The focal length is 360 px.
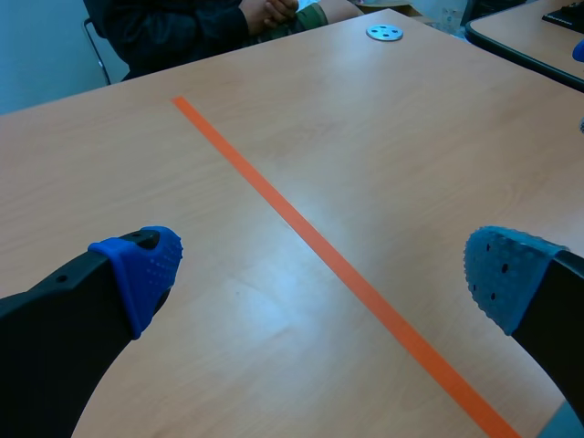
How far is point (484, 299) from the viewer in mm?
97

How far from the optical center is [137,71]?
2.678 ft

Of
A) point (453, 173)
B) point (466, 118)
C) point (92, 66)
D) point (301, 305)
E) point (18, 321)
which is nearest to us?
point (18, 321)

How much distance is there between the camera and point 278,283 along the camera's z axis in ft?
1.148

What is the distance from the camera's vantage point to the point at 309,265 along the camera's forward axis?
0.364 meters

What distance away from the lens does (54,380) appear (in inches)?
2.73

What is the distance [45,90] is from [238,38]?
0.524 metres

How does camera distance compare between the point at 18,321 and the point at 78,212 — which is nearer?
the point at 18,321

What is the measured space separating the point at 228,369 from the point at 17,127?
46.1cm

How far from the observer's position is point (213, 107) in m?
0.535

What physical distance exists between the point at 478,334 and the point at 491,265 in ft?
0.890

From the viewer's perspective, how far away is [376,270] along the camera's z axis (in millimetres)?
363

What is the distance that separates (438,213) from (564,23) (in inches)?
28.48

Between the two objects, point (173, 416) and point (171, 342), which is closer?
point (173, 416)

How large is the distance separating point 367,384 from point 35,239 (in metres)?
0.361

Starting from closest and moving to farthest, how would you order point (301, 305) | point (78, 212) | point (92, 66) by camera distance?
point (301, 305) → point (78, 212) → point (92, 66)

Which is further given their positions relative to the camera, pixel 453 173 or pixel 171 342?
pixel 453 173

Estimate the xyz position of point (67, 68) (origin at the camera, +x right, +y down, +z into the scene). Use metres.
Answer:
(-0.573, -0.399, 0.897)

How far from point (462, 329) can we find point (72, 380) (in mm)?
327

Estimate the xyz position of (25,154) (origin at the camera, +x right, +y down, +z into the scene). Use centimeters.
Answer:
(-34.7, -9.3, 45.7)

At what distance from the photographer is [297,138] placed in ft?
1.624

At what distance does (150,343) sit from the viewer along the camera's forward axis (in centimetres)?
30.8

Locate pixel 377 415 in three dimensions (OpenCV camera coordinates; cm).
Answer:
(6.4, 14.7, 27.8)
